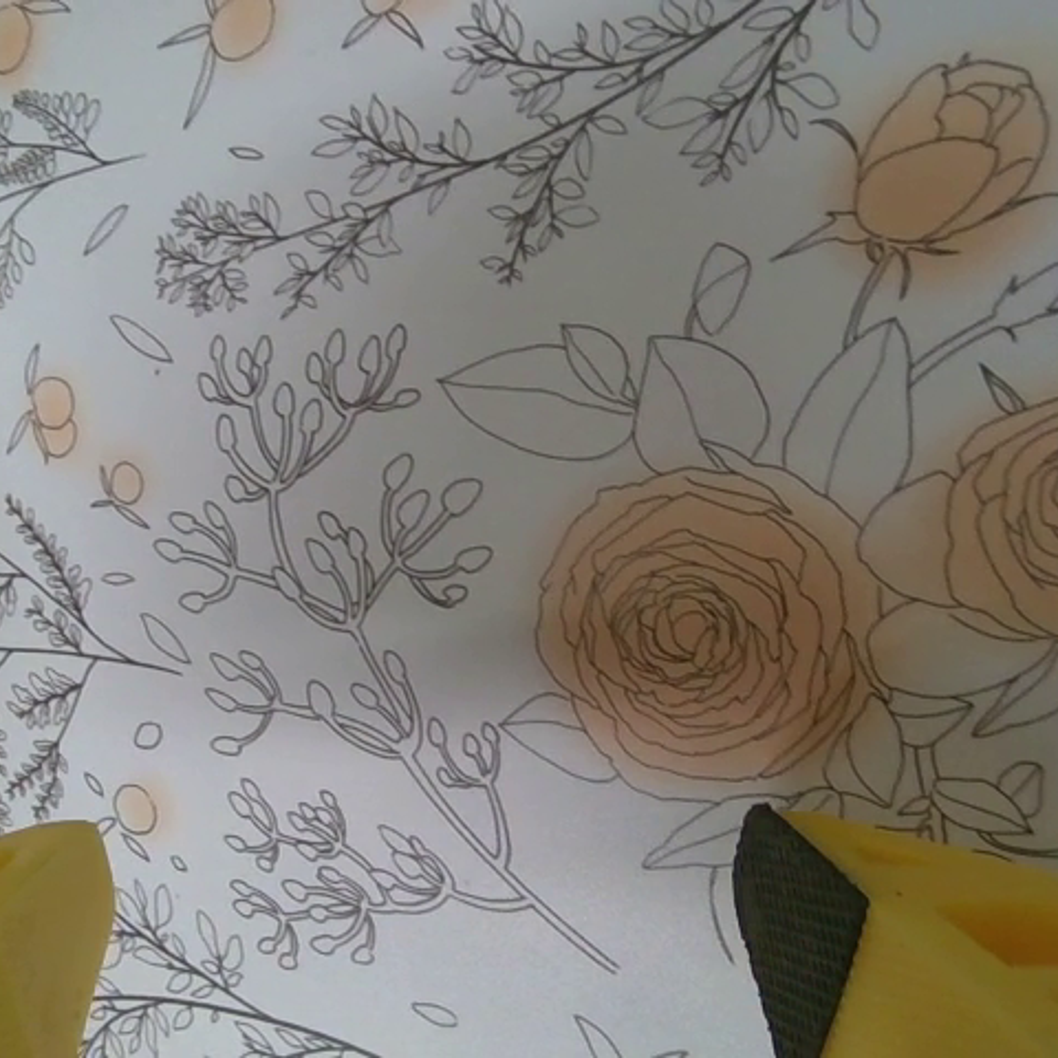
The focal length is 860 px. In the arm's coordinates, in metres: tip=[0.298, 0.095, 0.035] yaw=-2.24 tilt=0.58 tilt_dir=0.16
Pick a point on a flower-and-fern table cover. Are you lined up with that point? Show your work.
Flower-and-fern table cover: pixel (400, 461)
Going straight down, the gripper lands at: (507, 782)
Offset right in the image ~ -0.015 m
Offset up in the image ~ 0.043 m
Image right, in the arm's axes = (cos(yaw), sin(yaw)) = (cos(-2.24), sin(-2.24)) = (-0.620, -0.784)
Image up, in the arm's axes = (-sin(yaw), cos(yaw)) = (0.784, -0.620)
Move = offset right * image right + offset up * image up = -0.015 * (-0.620, -0.784) + 0.043 * (0.784, -0.620) = (0.043, -0.015) m
New position = tip + move = (0.298, 0.095) + (0.043, -0.015) = (0.341, 0.080) m
Distance to move = sqrt(0.043**2 + (-0.015)**2) = 0.046 m
Lined up (within 0.02 m)? 0.046 >= 0.02, so no
